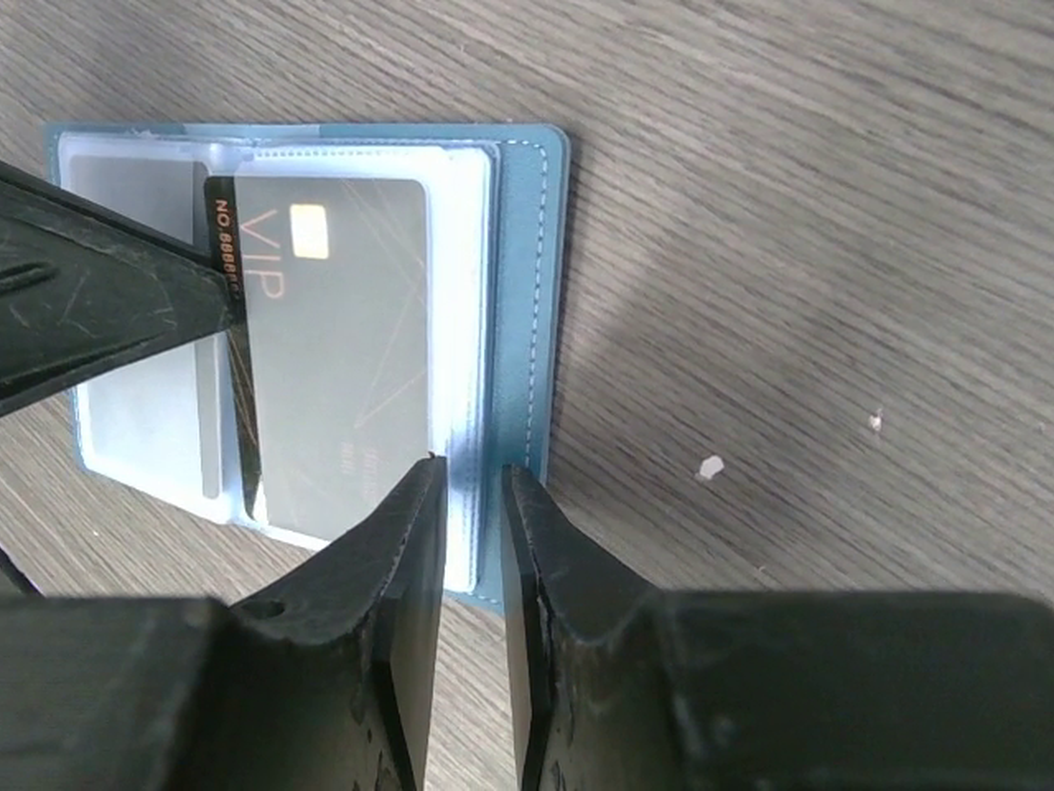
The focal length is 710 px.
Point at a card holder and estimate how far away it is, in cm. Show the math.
Pixel: (218, 482)
Edge pixels: (307, 127), (307, 544)
Size in the image = 544 - 127 = 417 px
Actual size ~ 9.8 cm
Distance from the camera = focal length * actual size / size in the image = 710 * 9.8 / 417 = 16.7 cm
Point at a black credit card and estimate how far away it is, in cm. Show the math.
Pixel: (320, 239)
Edge pixels: (316, 178), (319, 535)
Size in the image = sqrt((319 - 316)**2 + (535 - 178)**2) = 357 px
Actual size ~ 8.3 cm
Distance from the camera = focal length * actual size / size in the image = 710 * 8.3 / 357 = 16.5 cm
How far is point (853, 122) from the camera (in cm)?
11.3
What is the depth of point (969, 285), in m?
0.110
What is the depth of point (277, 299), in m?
0.162
